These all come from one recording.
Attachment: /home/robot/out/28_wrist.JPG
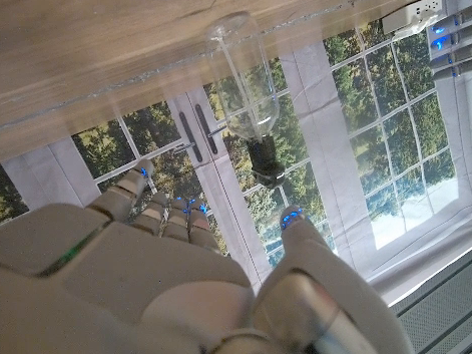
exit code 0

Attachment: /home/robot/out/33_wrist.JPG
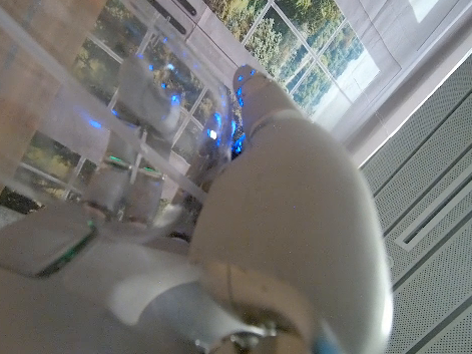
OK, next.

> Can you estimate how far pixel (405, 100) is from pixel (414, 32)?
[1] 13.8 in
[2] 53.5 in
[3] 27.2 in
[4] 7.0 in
4
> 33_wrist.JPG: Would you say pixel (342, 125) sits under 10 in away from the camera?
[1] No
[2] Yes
1
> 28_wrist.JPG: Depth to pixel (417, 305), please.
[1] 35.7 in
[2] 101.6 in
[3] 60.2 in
3
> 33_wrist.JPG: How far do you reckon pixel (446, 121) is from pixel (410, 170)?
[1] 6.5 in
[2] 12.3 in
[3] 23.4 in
2
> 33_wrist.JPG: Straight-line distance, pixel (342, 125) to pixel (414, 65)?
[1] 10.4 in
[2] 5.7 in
1
